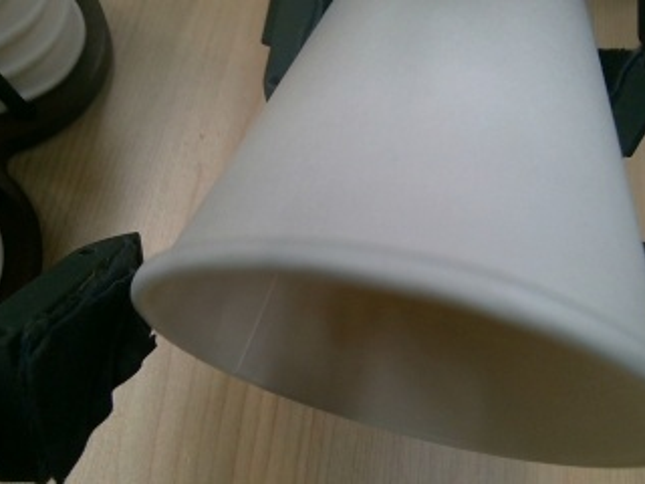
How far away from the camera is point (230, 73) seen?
8.34 inches

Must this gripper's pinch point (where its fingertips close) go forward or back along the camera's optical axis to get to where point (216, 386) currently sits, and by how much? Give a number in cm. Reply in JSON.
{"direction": "forward", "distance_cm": 5.8}

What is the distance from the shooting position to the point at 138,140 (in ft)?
0.634

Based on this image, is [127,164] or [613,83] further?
[127,164]

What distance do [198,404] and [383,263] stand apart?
0.151 metres

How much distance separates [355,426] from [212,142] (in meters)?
0.137

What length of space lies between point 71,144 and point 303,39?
0.433 ft

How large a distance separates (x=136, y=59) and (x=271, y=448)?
183mm

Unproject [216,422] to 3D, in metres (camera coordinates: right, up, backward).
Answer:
(-0.040, -0.069, -0.166)

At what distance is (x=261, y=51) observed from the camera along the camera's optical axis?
21.9 centimetres

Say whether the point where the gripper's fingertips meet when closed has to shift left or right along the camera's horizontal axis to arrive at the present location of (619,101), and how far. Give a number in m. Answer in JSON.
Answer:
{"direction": "right", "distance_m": 0.059}

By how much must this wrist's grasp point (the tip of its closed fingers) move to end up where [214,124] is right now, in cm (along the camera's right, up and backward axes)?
(-5.9, 5.7, -9.1)

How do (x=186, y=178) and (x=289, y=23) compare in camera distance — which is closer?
(x=289, y=23)

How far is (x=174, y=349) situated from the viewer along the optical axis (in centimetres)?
17.0

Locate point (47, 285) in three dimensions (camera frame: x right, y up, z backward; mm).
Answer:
(-41, -7, -65)

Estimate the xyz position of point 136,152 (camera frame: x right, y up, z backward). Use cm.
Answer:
(-8.2, 3.9, -19.1)

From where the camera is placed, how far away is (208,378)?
170 millimetres

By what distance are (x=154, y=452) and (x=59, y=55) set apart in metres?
0.158

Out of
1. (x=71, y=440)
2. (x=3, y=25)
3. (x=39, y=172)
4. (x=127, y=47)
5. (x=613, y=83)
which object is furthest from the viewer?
(x=127, y=47)

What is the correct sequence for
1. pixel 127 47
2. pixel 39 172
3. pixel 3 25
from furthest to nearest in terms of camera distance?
pixel 127 47 → pixel 39 172 → pixel 3 25

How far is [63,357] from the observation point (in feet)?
0.196

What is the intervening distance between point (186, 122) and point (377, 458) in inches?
6.54

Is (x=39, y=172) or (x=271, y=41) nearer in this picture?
(x=271, y=41)

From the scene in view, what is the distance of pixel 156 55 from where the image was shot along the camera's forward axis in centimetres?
20.7

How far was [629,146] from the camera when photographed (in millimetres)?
102

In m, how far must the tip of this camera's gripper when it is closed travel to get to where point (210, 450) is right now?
0.104

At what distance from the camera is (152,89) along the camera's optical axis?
0.662 ft
